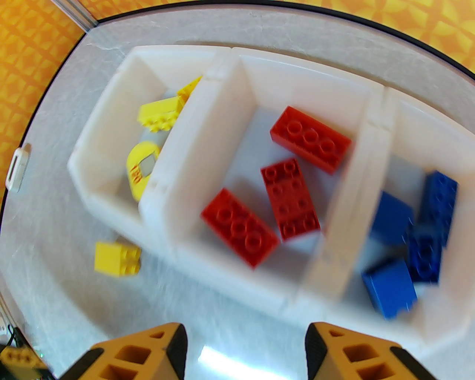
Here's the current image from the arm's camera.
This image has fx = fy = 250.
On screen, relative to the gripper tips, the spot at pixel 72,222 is higher.
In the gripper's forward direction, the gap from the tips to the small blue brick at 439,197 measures 9 cm.
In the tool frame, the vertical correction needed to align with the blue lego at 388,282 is 4 cm down.
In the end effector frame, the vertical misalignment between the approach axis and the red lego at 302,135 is 4 cm up.
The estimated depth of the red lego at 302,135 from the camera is 20 cm.
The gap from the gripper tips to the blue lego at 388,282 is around 13 cm.
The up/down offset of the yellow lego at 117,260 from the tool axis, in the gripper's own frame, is 6 cm down.
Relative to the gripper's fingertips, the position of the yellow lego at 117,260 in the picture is higher.
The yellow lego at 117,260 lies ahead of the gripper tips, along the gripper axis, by 11 cm.
